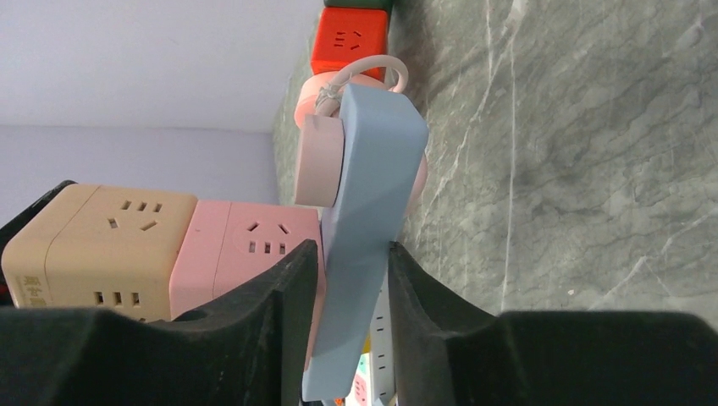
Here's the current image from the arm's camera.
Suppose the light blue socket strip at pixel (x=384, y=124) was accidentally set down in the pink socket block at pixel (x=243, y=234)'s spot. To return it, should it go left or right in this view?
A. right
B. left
A. right
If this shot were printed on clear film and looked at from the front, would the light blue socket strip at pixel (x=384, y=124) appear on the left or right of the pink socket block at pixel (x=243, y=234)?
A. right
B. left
A. right
